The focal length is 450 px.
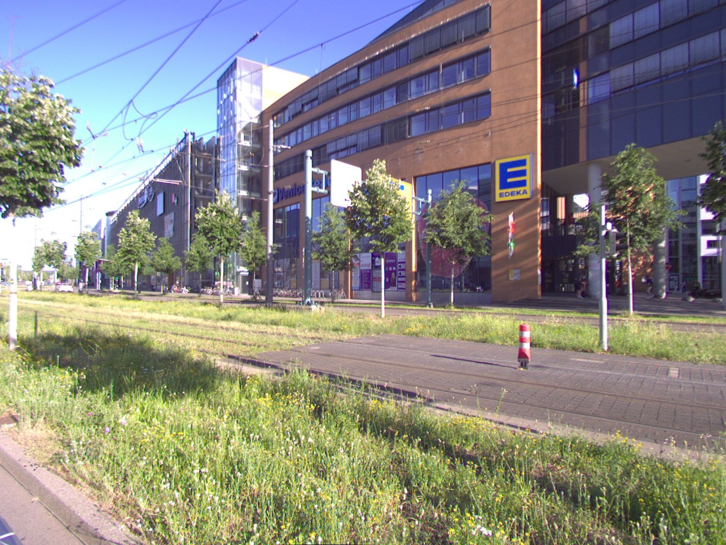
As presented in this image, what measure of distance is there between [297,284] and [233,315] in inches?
1182

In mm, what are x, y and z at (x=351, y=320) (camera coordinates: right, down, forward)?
(-464, 1780, 17305)

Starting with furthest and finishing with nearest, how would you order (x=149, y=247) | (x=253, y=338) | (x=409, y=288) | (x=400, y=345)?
(x=409, y=288), (x=149, y=247), (x=253, y=338), (x=400, y=345)

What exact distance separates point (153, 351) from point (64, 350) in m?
1.76

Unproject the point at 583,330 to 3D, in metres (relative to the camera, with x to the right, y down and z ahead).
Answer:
(6.44, 1.65, 13.84)

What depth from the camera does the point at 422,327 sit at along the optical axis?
1440cm

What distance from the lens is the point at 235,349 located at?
11150 mm

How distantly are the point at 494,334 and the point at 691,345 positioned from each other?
14.5 ft

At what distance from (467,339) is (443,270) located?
24.4 metres

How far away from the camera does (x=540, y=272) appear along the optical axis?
32.6 metres

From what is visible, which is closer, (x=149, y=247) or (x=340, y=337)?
(x=340, y=337)

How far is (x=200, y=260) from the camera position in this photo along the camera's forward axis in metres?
47.6

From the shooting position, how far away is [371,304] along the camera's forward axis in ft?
114

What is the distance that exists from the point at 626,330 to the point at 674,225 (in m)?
13.9

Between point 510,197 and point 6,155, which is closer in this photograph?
point 6,155

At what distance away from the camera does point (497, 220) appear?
3411 centimetres

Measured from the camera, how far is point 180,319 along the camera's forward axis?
64.1 feet

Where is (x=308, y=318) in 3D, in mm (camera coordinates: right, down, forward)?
(-2253, 1825, 18537)

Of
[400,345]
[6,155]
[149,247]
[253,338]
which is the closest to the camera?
[6,155]

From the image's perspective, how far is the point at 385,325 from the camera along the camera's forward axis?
16280 millimetres

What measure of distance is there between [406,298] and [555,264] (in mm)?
11948

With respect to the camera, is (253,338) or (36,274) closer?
(253,338)

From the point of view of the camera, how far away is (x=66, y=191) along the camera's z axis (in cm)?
923
